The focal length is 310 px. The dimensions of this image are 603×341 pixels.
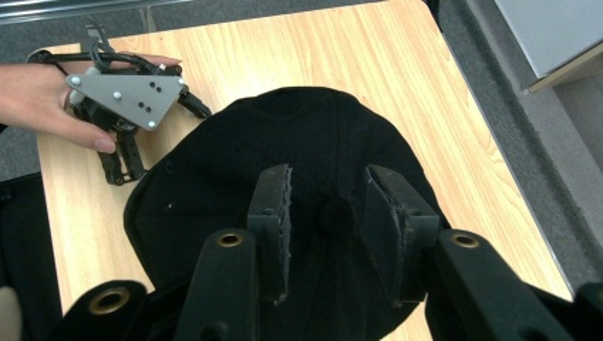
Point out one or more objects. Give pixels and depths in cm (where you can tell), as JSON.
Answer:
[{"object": "light wooden table", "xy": [342, 53], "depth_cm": 46.1}, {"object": "black cap", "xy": [235, 164]}, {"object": "grey three-cornered plate", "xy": [128, 98], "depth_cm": 25.5}]

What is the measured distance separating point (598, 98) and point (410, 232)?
1892 millimetres

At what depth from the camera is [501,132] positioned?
1245 millimetres

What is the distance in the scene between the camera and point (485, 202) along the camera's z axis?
1.436 feet

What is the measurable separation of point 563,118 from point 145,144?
163.8cm

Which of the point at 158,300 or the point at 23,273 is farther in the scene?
the point at 23,273

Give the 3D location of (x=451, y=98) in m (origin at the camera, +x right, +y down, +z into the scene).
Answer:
(0.235, -0.113, 0.476)

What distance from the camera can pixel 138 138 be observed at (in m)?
0.372

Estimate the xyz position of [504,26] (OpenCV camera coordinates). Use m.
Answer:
(0.873, -0.621, 1.309)

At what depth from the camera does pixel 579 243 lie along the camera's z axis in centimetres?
116.4

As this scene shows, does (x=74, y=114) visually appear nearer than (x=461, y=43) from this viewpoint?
Yes

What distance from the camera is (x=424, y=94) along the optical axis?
468 millimetres

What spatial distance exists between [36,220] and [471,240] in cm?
49.3

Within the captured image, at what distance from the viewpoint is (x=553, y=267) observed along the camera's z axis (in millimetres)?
429

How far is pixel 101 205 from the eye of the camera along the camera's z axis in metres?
0.346

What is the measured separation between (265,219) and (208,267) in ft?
0.061

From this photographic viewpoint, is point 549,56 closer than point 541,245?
No

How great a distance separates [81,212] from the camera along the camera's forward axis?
340 mm
